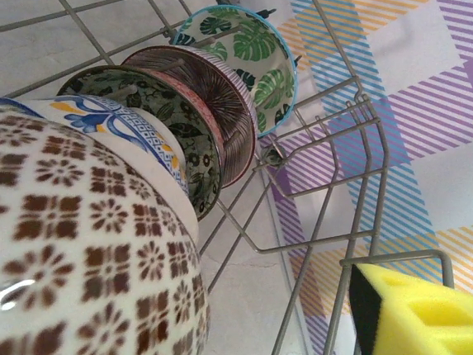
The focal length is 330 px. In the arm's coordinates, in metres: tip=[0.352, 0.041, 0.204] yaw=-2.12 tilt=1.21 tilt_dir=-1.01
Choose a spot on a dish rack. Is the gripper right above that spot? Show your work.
Dish rack: pixel (358, 118)
Spot straight below the gripper: (33, 319)
Error right in the picture: about 0.251 m
Error up in the picture: about 0.234 m
Picture right, in the arm's axes = (cos(yaw), sin(yaw)) = (cos(-2.12), sin(-2.12)) = (-0.522, -0.853)
Picture up, in the arm's axes = (-sin(yaw), cos(yaw)) = (0.853, -0.522)
Move = error right * picture right + error up * picture up = 0.251 * (-0.522, -0.853) + 0.234 * (0.853, -0.522) = (0.069, -0.336) m
Target = tip + move = (0.352, 0.041) + (0.069, -0.336) = (0.421, -0.295) m
Distance to move = sqrt(0.069^2 + (-0.336)^2) = 0.343 m
Lined up (within 0.02 m)? 0.343 >= 0.02, so no
